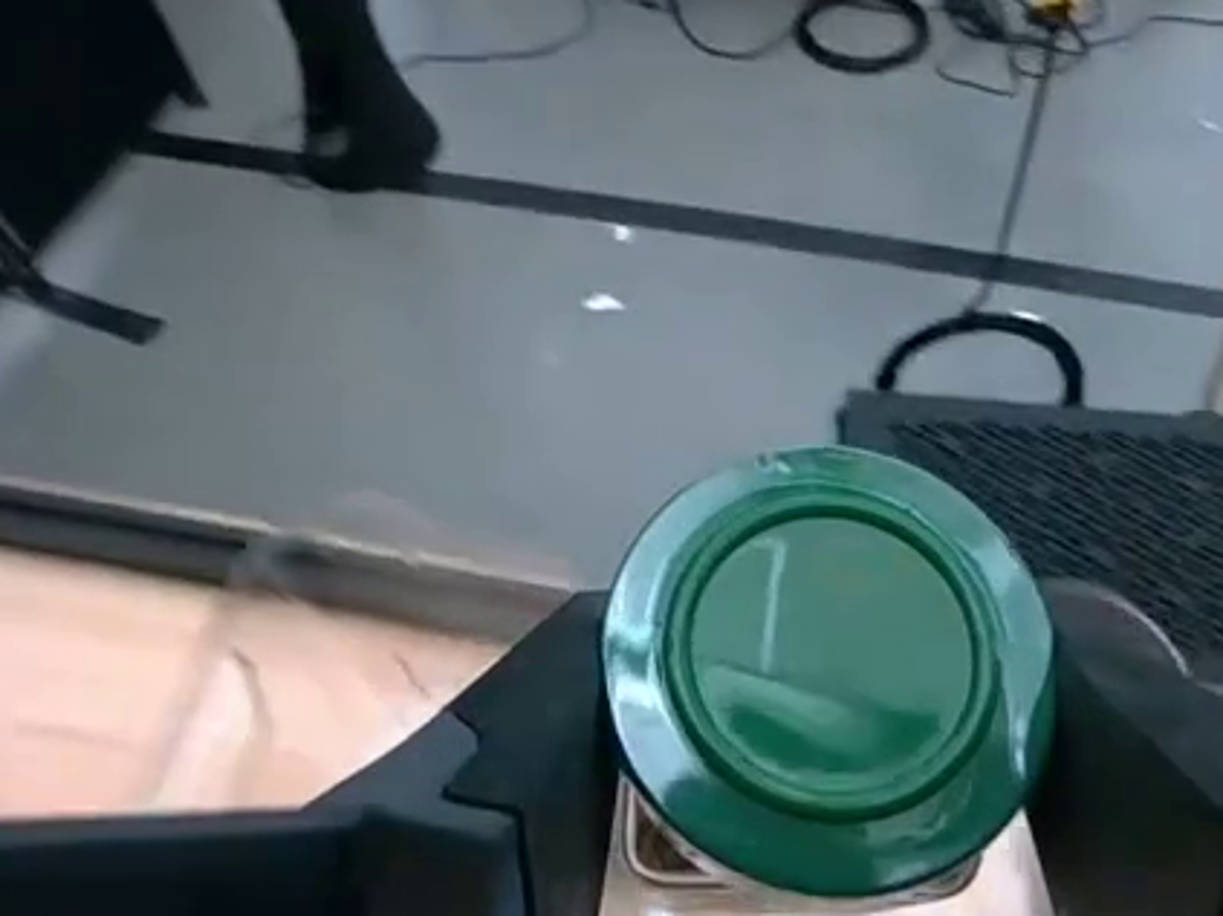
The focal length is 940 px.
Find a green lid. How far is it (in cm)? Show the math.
Position in the image: (831, 637)
Edges: (828, 449), (828, 894)
Apparent size = 894 − 449 = 445 px
Actual size ≈ 3.9 cm
Distance = focal length × actual size ÷ apparent size = 940 × 3.9 ÷ 445 = 8.2 cm
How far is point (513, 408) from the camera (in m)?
1.49
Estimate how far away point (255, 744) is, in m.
0.33
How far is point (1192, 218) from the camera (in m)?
1.88
